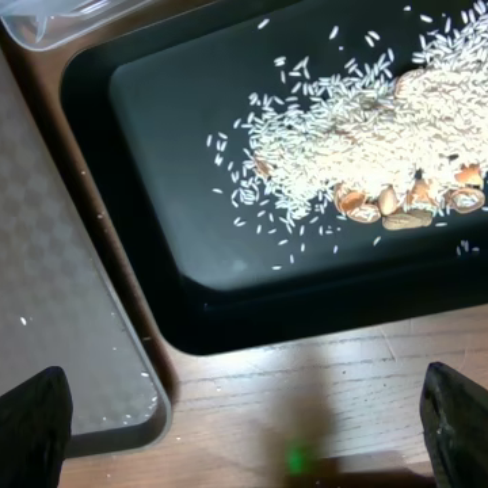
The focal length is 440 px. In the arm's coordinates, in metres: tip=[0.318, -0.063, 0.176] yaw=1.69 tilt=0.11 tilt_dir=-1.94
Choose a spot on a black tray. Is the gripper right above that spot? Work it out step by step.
Black tray: at (157, 86)
Going straight down, the gripper lands at: (269, 186)
Gap right in the image ≈ -0.066 m
Gap up in the image ≈ 0.058 m
Image right, in the arm's axes = (cos(yaw), sin(yaw)) = (cos(1.69), sin(1.69)) = (-0.119, 0.993)
Image up, in the arm's axes = (-sin(yaw), cos(yaw)) = (-0.993, -0.119)
Move = gap right × image right + gap up × image up = -0.066 × (-0.119, 0.993) + 0.058 × (-0.993, -0.119) = (-0.050, -0.072) m
New position = tip + move = (0.318, -0.063) + (-0.050, -0.072) = (0.268, -0.135) m
Length of the move = √((-0.050)² + (-0.072)²) = 0.088 m
Lined up (within 0.02 m)? 0.088 ≥ 0.02, so no
